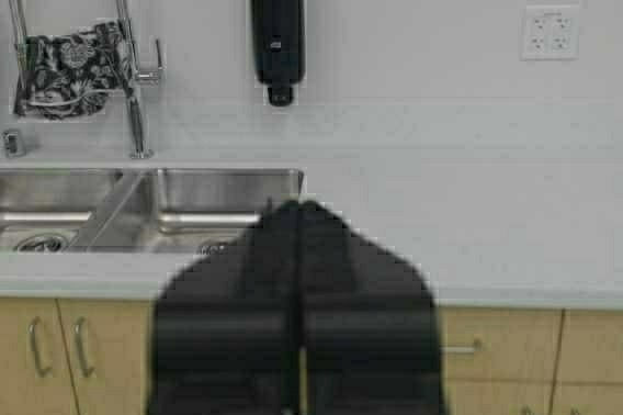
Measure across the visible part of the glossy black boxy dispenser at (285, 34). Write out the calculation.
Actual size ~ 9.4 cm
Edge pixels: (253, 35), (304, 34)
Apparent size = sqrt((304 - 253)**2 + (35 - 34)**2) = 51 px
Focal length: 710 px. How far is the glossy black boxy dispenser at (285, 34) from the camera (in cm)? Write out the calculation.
Depth = focal length * actual size / apparent size = 710 * 9.4 / 51 = 130.9 cm
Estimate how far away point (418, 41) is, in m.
1.40
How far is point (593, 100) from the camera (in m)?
1.42
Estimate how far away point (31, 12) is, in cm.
142.6
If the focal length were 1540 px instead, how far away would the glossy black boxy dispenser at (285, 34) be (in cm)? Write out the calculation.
Depth = focal length * actual size / apparent size = 1540 * 9.4 / 51 = 283.8 cm
